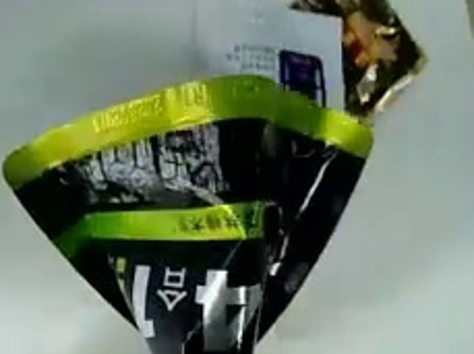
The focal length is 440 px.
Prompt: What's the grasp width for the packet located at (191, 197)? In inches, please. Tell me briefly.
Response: Somewhere near 2.8 inches.

